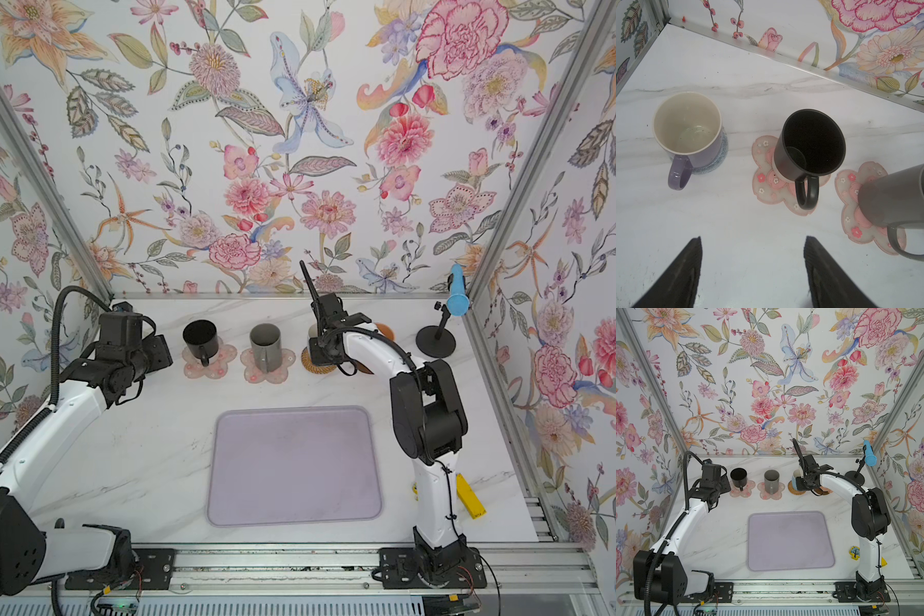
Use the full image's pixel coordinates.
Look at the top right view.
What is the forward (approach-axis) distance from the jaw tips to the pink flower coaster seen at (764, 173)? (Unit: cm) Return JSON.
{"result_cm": 19.5}
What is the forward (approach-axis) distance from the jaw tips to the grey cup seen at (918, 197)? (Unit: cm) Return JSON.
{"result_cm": 10.2}
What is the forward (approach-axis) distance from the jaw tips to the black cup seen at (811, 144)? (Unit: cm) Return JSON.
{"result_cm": 19.7}
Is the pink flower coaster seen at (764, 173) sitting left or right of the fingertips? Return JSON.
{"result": "right"}
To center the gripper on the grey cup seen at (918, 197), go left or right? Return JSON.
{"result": "right"}
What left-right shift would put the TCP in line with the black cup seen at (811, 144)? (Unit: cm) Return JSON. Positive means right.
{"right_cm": 9.4}
